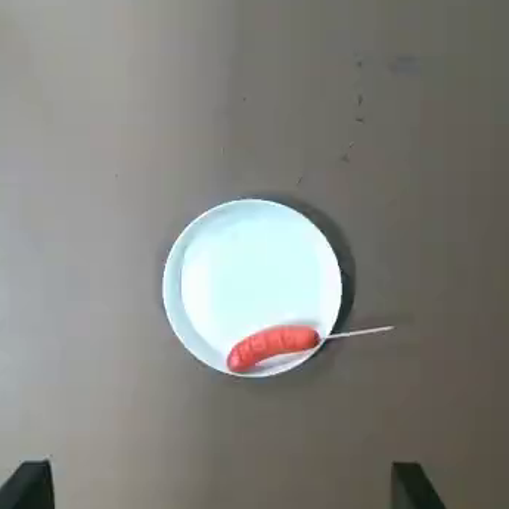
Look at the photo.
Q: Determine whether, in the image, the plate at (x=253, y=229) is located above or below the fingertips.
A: Above.
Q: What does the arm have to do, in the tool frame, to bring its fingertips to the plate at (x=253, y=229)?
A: Right 0.002 m, up 0.043 m and forward 0.447 m.
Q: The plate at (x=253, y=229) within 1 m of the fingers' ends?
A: Yep.
